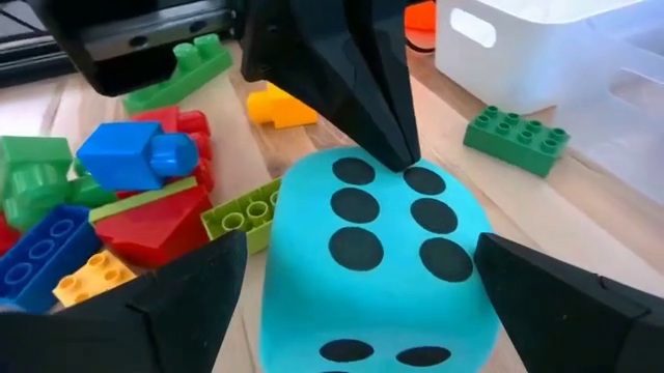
### To make the long green brick near <245, 213> bump the die near <377, 305> by a sideways shove, should the shove go leftward or rightward, as the camera sees it?
Rightward.

### Suppose the long green brick near <245, 213> and the die near <377, 305> swapped spots. In the image, which side of the long green brick near <245, 213> would the die near <377, 305> then be on: left or right?
Left.

